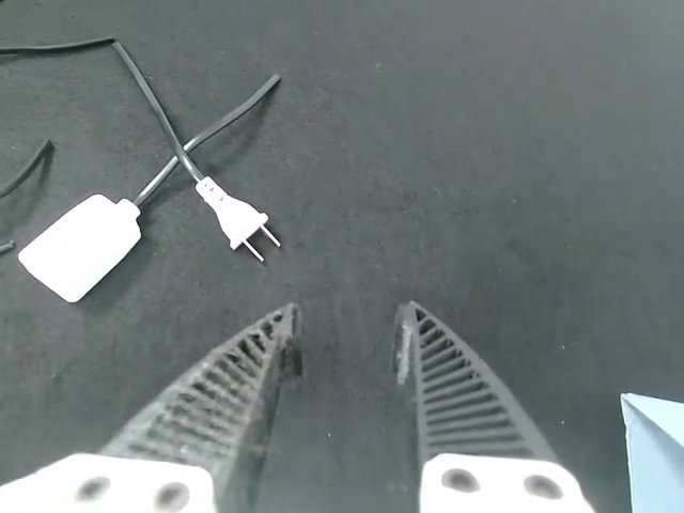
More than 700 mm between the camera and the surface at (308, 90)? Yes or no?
No.

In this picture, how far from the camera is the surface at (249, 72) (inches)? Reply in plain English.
Seen from the camera, the surface at (249, 72) lies at a depth of 11.8 in.

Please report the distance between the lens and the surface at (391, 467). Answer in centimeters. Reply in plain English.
The depth of the surface at (391, 467) is 22.3 cm.

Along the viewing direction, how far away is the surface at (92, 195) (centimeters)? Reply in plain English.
The surface at (92, 195) sits 25.7 cm from the camera.

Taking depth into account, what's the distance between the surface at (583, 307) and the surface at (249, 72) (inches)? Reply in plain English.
As the crow flies, the surface at (583, 307) to the surface at (249, 72) is 9.3 in.

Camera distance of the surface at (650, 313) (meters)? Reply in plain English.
The surface at (650, 313) has a depth from the camera of 0.267 m.

